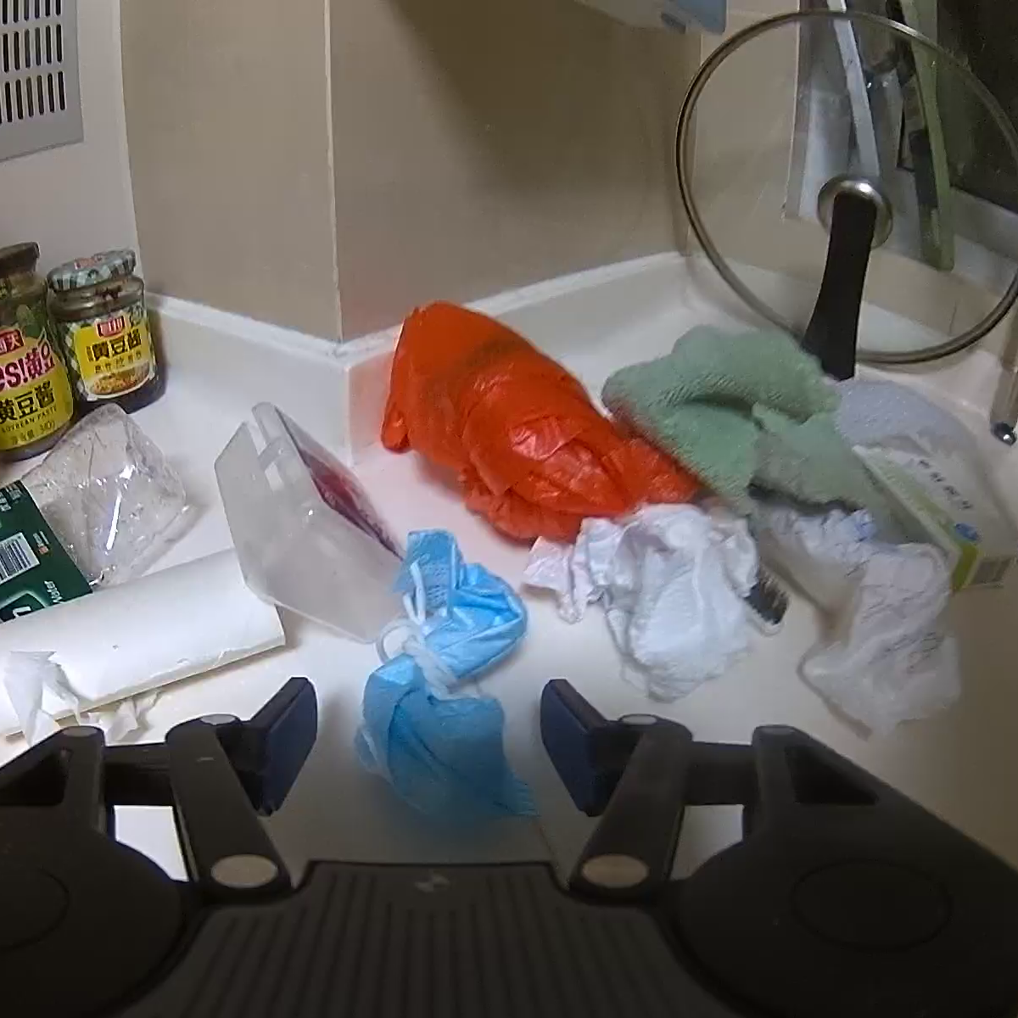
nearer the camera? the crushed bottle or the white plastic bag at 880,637 Going with the white plastic bag.
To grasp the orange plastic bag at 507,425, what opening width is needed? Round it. About 7 cm.
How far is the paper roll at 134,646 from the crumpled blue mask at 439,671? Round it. About 10 cm.
